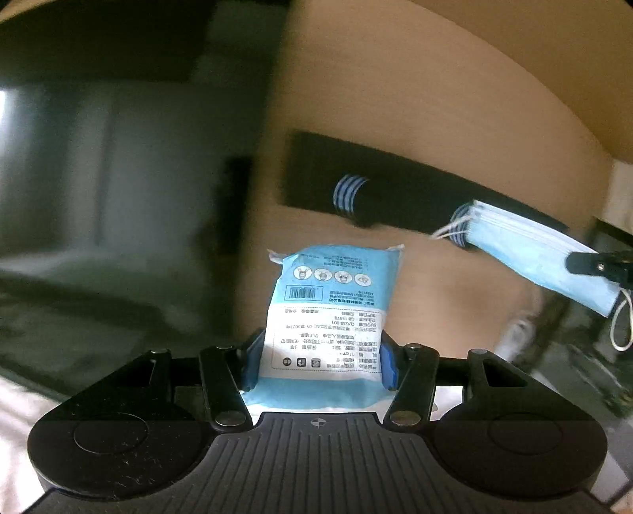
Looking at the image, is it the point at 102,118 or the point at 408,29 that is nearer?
the point at 102,118

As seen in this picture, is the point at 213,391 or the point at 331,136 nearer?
the point at 213,391

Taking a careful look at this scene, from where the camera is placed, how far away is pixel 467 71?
28.8 cm

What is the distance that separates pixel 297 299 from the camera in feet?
0.440

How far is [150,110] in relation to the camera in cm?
24.0

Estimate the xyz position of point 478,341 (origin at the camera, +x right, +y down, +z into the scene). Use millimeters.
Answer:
(278, 135, 483)

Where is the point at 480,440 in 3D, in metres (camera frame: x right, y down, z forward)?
(0.033, 0.037, 0.050)

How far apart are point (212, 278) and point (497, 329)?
487 mm

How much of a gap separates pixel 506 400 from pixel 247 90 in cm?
31.9

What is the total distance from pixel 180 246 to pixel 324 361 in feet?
0.845

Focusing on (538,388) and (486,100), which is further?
(486,100)

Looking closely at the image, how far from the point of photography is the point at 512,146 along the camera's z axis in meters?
0.337

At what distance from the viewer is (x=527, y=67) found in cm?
29.1

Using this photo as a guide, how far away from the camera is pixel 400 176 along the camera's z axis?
0.329 meters

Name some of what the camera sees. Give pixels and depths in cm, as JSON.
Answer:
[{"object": "blue-and-white mask packet", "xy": [328, 312], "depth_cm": 13.1}]

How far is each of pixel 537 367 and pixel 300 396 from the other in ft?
1.789

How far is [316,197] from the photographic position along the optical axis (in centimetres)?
32.3

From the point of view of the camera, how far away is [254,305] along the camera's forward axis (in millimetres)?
358
